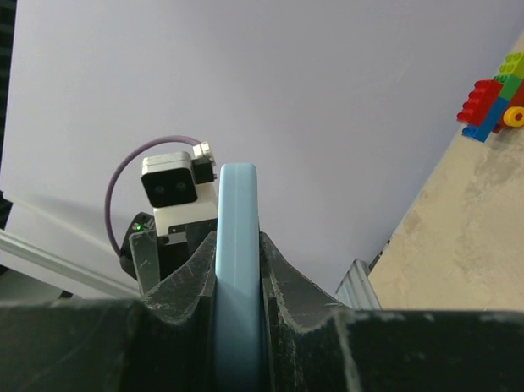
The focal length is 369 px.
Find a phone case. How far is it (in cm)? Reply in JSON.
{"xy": [237, 215], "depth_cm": 11.0}
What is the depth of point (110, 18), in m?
0.738
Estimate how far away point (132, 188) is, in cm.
88.0
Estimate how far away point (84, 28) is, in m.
0.757
